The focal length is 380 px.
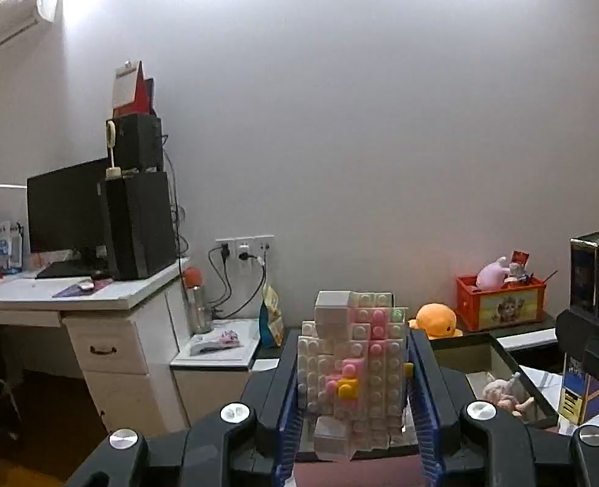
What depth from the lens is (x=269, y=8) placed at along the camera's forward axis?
134.1cm

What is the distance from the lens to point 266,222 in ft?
4.897

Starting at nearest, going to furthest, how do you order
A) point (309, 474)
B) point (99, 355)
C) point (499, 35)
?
point (309, 474), point (99, 355), point (499, 35)

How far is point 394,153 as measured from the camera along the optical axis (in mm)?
1393

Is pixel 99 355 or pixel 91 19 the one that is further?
pixel 91 19

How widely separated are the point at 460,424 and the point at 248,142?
1460mm

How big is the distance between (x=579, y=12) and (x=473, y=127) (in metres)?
0.894

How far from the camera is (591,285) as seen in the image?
101mm

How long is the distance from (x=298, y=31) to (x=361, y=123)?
18.26 inches

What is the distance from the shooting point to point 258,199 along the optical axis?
1481 millimetres

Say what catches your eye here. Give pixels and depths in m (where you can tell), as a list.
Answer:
- glass box [498, 360]
- pink tray [356, 477]: 0.317 m
- block model [356, 366]: 0.083 m

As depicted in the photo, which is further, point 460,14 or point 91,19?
point 91,19

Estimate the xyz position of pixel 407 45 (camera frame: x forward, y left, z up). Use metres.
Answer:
(1.310, -0.408, 0.792)

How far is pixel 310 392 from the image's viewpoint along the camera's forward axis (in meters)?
0.088

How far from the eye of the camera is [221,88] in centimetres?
141.9

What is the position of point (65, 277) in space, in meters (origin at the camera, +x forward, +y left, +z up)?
(1.355, 0.984, -0.140)

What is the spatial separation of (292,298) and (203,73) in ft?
3.283

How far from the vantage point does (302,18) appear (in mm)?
1336
